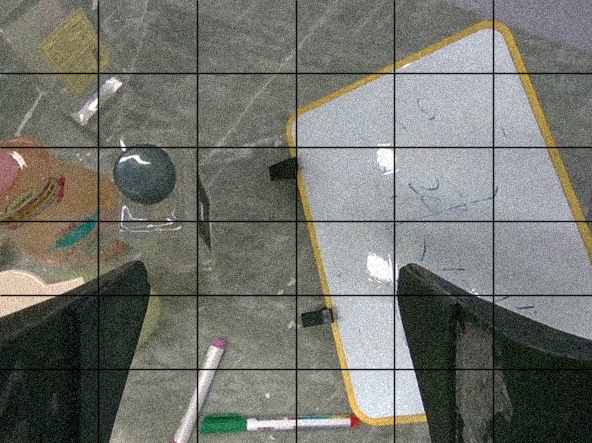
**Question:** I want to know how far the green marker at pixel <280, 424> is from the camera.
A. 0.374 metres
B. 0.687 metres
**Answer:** A.

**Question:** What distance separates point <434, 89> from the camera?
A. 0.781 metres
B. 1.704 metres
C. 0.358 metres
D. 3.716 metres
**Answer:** C.

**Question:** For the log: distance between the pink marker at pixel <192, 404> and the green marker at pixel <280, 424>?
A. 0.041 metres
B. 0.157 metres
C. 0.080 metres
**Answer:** C.

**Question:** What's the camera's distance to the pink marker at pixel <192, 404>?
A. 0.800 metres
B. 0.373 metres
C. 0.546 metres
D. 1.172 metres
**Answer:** B.

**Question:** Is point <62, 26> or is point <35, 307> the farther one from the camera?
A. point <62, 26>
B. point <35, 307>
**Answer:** A.

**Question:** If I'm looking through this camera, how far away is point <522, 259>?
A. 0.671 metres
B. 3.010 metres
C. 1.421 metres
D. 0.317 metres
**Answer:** D.

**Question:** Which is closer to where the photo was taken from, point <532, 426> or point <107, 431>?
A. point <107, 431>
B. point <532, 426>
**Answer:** B.

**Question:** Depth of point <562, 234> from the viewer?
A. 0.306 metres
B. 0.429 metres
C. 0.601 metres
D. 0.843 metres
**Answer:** A.

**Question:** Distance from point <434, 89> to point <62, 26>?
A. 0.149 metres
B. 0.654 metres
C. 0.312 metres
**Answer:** C.

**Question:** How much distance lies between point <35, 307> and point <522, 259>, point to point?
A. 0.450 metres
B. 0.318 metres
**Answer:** B.

